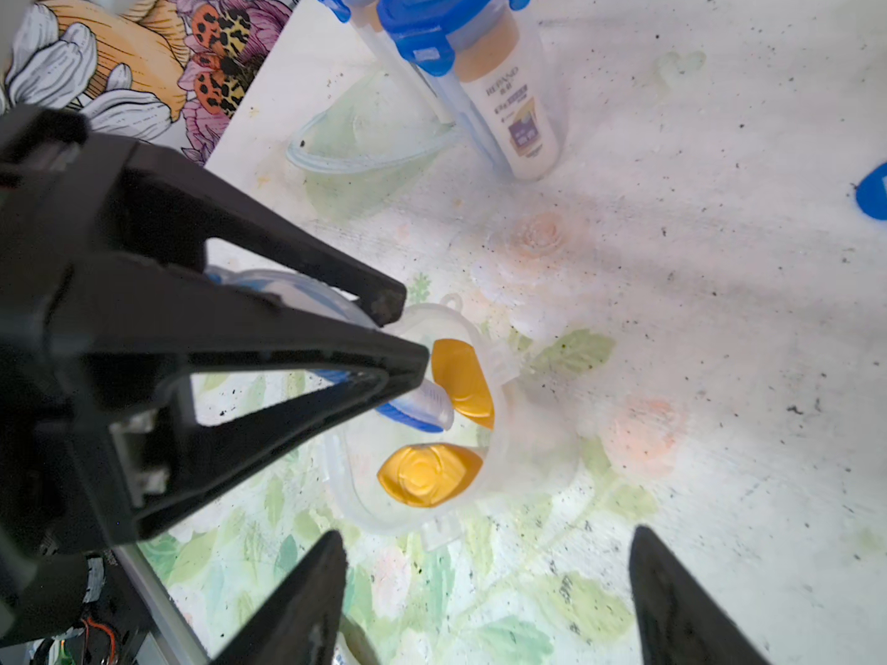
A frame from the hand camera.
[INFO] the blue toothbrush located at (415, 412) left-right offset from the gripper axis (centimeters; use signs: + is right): -2.6
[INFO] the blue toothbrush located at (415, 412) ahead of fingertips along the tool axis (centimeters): 5.7
